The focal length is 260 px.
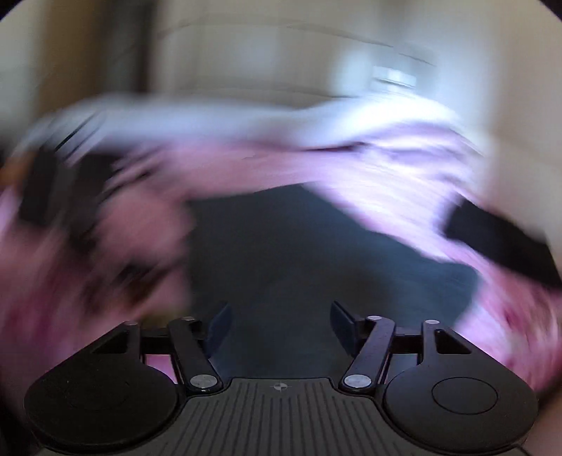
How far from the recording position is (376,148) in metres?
0.736

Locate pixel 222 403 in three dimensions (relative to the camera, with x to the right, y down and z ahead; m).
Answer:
(-0.012, 0.036, 0.049)

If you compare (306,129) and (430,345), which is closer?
(430,345)

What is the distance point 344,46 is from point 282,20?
19.95 inches

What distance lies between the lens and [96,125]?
2.272ft

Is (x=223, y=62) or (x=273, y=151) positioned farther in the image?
(x=223, y=62)

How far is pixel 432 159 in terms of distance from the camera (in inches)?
27.05

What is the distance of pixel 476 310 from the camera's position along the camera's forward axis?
0.200 metres

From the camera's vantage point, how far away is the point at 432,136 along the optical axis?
2.262 ft

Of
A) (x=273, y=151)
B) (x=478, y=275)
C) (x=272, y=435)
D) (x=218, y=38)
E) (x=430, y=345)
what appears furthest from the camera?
(x=218, y=38)

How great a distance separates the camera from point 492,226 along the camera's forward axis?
334mm

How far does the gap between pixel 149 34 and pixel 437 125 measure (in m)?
2.122

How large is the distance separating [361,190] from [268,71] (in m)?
1.714

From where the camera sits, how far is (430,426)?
37 mm

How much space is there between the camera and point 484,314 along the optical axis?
19.6 centimetres

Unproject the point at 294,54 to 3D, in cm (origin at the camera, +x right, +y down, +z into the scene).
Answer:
(12.4, -138.9, 157.7)

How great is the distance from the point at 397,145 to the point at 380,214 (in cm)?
48.9

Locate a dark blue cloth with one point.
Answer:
(299, 253)
